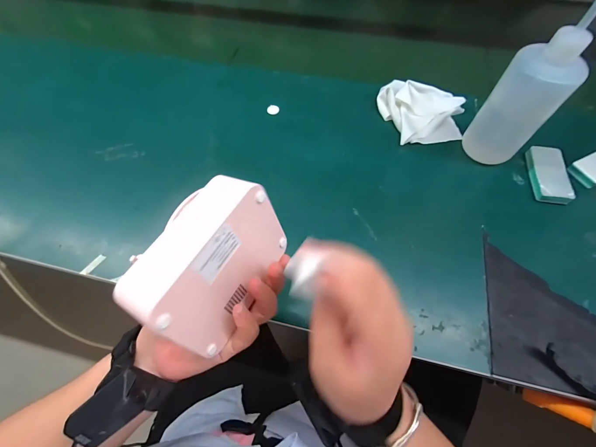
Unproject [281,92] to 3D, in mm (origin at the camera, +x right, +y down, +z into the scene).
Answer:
(-30, -240, 529)

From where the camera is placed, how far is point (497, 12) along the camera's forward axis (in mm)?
666

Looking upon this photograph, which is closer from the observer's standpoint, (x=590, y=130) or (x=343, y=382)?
(x=343, y=382)

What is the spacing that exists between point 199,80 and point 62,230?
34.2cm

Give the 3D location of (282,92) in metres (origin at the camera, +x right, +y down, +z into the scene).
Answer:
(-0.029, -0.240, 0.529)

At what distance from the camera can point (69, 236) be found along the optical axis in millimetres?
400

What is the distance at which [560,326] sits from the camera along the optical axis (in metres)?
0.329

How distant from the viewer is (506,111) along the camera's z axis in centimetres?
38.1

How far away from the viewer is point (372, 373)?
18.5cm

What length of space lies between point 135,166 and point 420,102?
0.467m

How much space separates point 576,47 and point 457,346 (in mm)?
345

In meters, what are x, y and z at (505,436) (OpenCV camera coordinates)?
(0.827, 0.848, 1.153)

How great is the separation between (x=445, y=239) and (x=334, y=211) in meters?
0.148

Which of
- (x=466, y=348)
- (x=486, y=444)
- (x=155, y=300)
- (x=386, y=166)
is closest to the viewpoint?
(x=155, y=300)

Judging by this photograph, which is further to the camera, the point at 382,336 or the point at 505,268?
the point at 505,268

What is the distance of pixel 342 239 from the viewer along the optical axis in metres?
0.393

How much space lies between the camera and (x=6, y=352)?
1083 mm

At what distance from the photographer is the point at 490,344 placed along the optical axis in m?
0.322

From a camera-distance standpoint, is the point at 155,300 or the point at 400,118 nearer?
the point at 155,300

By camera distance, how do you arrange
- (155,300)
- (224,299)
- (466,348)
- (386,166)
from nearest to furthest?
1. (155,300)
2. (224,299)
3. (466,348)
4. (386,166)

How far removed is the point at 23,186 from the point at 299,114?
44.4 cm

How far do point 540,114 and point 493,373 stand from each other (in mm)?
314

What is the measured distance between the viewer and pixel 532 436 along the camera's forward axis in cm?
105.9
